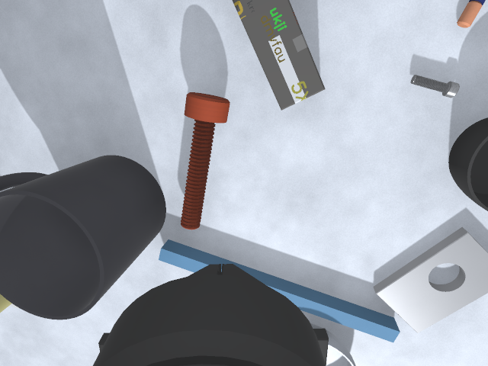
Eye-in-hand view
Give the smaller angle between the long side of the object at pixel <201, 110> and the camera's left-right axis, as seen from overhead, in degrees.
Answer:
79
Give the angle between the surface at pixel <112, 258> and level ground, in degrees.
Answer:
90
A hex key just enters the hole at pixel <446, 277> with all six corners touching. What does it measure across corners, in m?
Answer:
0.025
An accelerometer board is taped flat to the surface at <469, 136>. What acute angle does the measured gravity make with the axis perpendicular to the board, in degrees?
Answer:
84
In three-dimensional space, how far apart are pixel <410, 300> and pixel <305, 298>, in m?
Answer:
0.082
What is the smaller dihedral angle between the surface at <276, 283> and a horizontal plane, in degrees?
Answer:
90
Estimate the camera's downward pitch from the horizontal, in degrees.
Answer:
70
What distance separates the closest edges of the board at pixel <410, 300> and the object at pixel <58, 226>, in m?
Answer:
0.185
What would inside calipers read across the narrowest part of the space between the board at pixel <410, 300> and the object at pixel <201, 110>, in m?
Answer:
0.152
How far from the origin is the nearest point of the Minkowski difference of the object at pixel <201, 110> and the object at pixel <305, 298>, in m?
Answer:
0.029
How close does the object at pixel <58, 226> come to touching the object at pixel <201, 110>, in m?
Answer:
0.019
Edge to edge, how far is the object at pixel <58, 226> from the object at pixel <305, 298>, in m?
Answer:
0.010
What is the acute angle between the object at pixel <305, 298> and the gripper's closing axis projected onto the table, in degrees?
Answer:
16
